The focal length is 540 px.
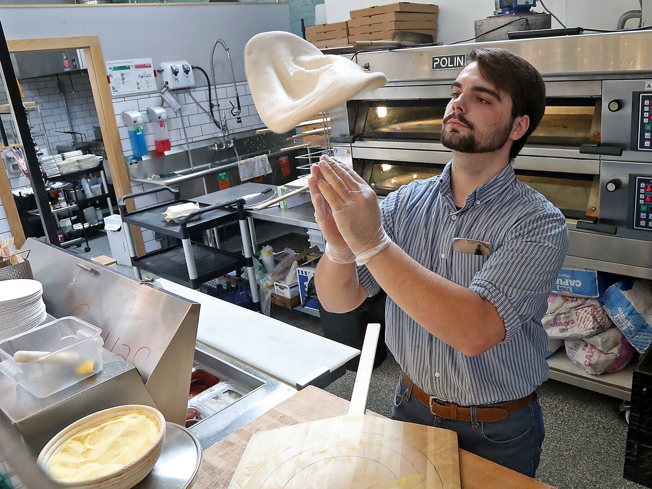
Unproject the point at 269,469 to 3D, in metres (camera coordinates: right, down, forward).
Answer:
(-0.12, 0.48, 1.14)

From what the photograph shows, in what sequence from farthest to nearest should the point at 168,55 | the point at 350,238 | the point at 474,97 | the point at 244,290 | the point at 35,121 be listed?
1. the point at 35,121
2. the point at 168,55
3. the point at 244,290
4. the point at 474,97
5. the point at 350,238

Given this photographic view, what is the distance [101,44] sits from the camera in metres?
5.29

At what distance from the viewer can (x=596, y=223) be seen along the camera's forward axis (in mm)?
2551

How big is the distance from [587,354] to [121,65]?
4.93 meters

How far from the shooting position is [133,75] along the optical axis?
5.50 m

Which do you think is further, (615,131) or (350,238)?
(615,131)

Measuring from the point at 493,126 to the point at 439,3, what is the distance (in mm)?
2905

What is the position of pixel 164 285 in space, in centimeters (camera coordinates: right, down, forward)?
(-72, 18, 240)

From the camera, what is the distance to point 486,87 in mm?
1379

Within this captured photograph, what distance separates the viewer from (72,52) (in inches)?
210

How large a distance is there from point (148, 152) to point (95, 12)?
1421 mm

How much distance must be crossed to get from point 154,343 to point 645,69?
2203 mm

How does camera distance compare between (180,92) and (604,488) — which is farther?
(180,92)

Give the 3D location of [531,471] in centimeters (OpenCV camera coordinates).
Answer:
(58, 64, 150)

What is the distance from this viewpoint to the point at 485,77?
4.51 ft

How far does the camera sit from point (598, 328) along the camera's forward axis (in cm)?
272

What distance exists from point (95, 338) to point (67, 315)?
483 mm

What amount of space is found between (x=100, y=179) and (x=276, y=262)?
394 cm

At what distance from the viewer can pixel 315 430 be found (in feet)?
4.02

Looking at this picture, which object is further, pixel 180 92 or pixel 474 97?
pixel 180 92

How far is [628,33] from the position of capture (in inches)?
87.4

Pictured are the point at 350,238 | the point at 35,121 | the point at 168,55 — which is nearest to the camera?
the point at 350,238
